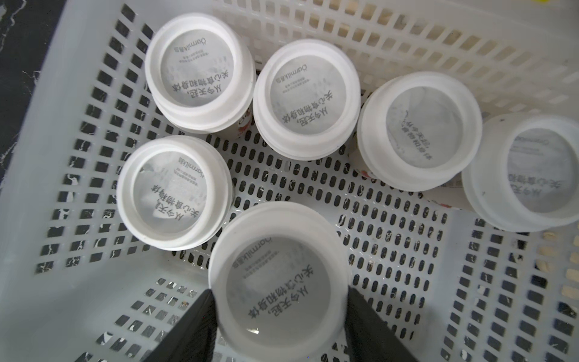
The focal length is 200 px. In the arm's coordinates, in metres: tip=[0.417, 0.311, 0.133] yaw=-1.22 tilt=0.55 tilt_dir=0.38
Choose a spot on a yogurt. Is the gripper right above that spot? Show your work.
Yogurt: at (278, 275)
Where the gripper would land: (281, 298)
Gap right in the picture ≈ -0.001 m
Gap up in the picture ≈ 0.014 m
Picture right, in the arm's axes = (cos(yaw), sin(yaw)) = (cos(-1.22), sin(-1.22)) = (0.344, -0.939)
Picture up, in the arm's axes = (-sin(yaw), cos(yaw)) = (0.939, 0.344)
Move = gap right × picture right + gap up × picture up = -0.001 × (0.344, -0.939) + 0.014 × (0.939, 0.344) = (0.013, 0.006) m
Target = tip + move = (0.417, 0.311) + (0.013, 0.006) = (0.430, 0.317) m
Length of the move = √(0.013² + 0.006²) = 0.014 m
Lined up (within 0.02 m)? 0.014 < 0.02, so yes
